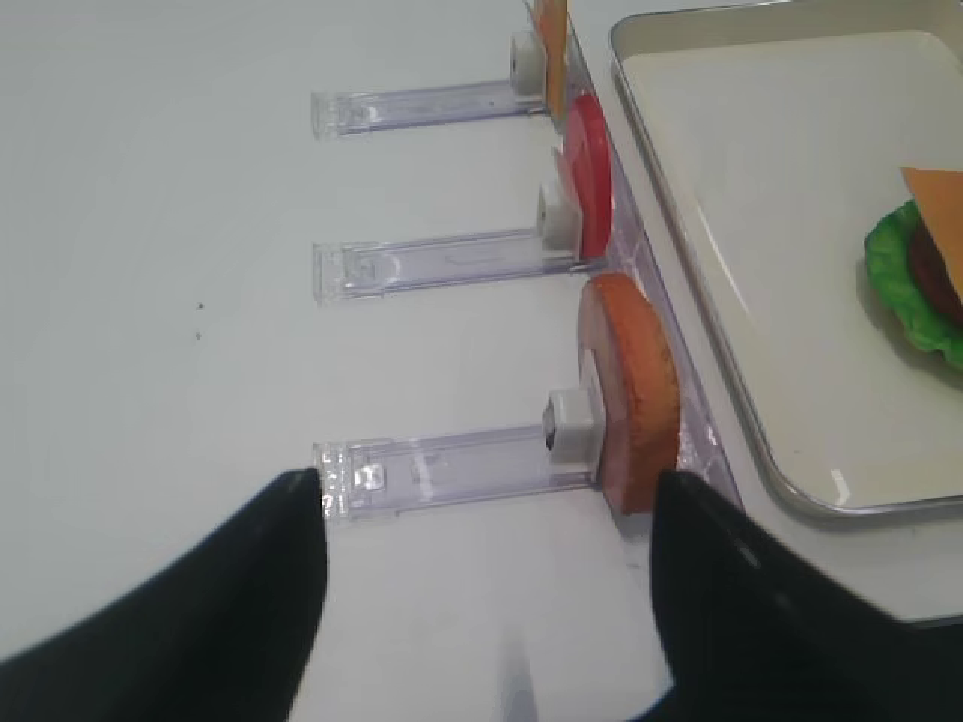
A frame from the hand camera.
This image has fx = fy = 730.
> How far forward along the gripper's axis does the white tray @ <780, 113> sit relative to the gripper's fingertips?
Along the gripper's pointing direction, the white tray @ <780, 113> lies ahead of the fingertips by 38.1 cm.
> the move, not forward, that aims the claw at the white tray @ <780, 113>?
The lateral and vertical move bringing the gripper in line with the white tray @ <780, 113> is 19.0 cm to the right and 2.5 cm up.
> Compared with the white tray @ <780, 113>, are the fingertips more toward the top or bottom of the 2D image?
The fingertips are nearer the bottom of the 2D image than the white tray @ <780, 113>.
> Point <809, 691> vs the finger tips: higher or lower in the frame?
In the frame, point <809, 691> appears lower than the finger tips.
